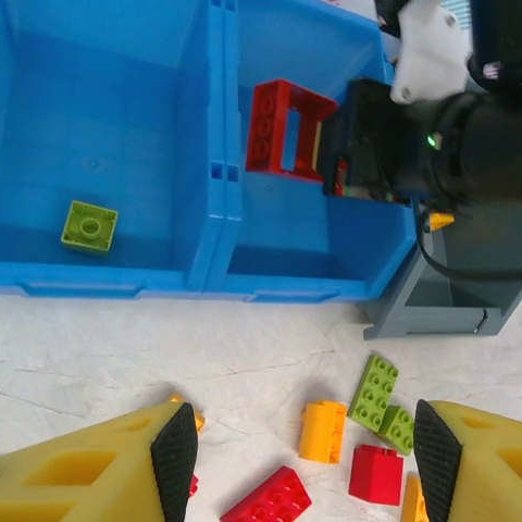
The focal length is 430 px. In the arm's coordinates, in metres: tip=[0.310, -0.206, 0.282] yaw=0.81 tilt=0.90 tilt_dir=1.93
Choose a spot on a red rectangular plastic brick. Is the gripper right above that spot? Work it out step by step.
Red rectangular plastic brick: pixel (376, 467)
Going straight down, the gripper lands at: (132, 413)
Error right in the picture ≈ 0.193 m
Error up in the picture ≈ -0.044 m
Picture right, in the arm's axes = (cos(yaw), sin(yaw)) = (cos(0.81), sin(0.81)) = (0.689, 0.724)
Picture up, in the arm's axes = (-sin(yaw), cos(yaw)) = (-0.724, 0.689)
Move = error right × picture right + error up × picture up = 0.193 × (0.689, 0.724) + (-0.044) × (-0.724, 0.689) = (0.165, 0.109) m
Goal = tip + move = (0.310, -0.206) + (0.165, 0.109) = (0.475, -0.097) m
Distance to move = √(0.165² + 0.109²) = 0.198 m
Lined up (within 0.02 m)? 0.198 ≥ 0.02, so no
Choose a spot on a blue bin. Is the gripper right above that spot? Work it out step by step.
Blue bin: pixel (294, 244)
Going straight down, the gripper lands at: (132, 413)
Error right in the picture ≈ 0.127 m
Error up in the picture ≈ 0.151 m
Picture right, in the arm's axes = (cos(yaw), sin(yaw)) = (cos(0.81), sin(0.81)) = (0.689, 0.724)
Picture up, in the arm's axes = (-sin(yaw), cos(yaw)) = (-0.724, 0.689)
Move = error right × picture right + error up × picture up = 0.127 × (0.689, 0.724) + 0.151 × (-0.724, 0.689) = (-0.022, 0.196) m
Goal = tip + move = (0.310, -0.206) + (-0.022, 0.196) = (0.288, -0.010) m
Distance to move = √((-0.022)² + 0.196²) = 0.197 m
Lined up (within 0.02 m)? 0.197 ≥ 0.02, so no
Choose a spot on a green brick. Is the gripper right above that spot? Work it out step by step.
Green brick: pixel (374, 392)
Going straight down, the gripper lands at: (132, 413)
Error right in the picture ≈ 0.209 m
Error up in the picture ≈ 0.017 m
Picture right, in the arm's axes = (cos(yaw), sin(yaw)) = (cos(0.81), sin(0.81)) = (0.689, 0.724)
Picture up, in the arm's axes = (-sin(yaw), cos(yaw)) = (-0.724, 0.689)
Move = error right × picture right + error up × picture up = 0.209 × (0.689, 0.724) + 0.017 × (-0.724, 0.689) = (0.132, 0.163) m
Goal = tip + move = (0.310, -0.206) + (0.132, 0.163) = (0.442, -0.043) m
Distance to move = √(0.132² + 0.163²) = 0.210 m
Lined up (within 0.02 m)? 0.210 ≥ 0.02, so no
